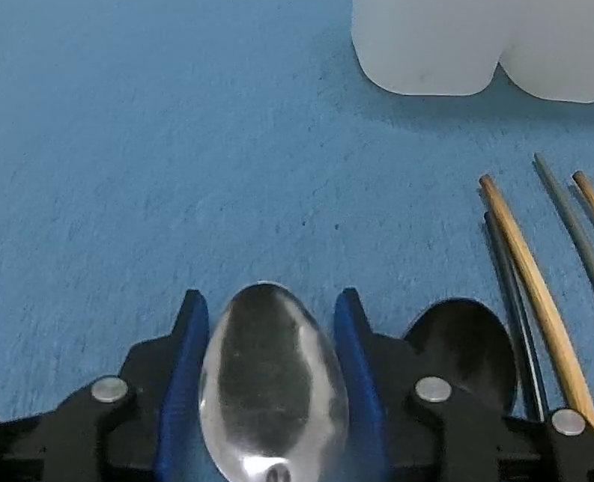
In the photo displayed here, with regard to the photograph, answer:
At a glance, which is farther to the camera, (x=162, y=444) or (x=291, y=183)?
(x=291, y=183)

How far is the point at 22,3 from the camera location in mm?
245

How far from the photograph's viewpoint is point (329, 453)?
9.5 cm

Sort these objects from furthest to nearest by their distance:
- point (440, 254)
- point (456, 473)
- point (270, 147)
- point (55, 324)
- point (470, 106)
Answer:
1. point (470, 106)
2. point (270, 147)
3. point (440, 254)
4. point (55, 324)
5. point (456, 473)

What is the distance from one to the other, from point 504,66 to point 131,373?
21.4 cm

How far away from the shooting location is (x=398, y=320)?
0.131 meters

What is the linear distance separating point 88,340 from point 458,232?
12.3 cm

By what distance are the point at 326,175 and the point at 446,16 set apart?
8.1 centimetres

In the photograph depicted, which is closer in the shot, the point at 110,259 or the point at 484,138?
the point at 110,259

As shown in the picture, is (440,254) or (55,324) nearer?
(55,324)

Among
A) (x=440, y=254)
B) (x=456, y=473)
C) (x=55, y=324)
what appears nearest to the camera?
(x=456, y=473)

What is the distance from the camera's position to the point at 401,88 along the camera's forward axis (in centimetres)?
19.0

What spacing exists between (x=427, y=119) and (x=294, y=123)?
5.6 centimetres

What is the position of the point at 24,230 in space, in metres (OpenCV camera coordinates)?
(-0.096, -0.002, 0.143)

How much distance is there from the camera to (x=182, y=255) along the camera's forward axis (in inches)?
5.55

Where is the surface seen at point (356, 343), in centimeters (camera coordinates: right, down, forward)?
(1.3, 2.2, 9.7)

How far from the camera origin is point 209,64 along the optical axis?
0.199 m

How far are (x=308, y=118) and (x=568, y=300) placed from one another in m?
0.120

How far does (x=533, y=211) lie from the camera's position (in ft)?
0.511

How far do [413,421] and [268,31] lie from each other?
0.201 m

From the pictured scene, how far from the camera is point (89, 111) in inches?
7.08

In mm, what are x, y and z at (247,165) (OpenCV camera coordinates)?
(-18, -27, 164)

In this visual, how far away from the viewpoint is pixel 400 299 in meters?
0.135
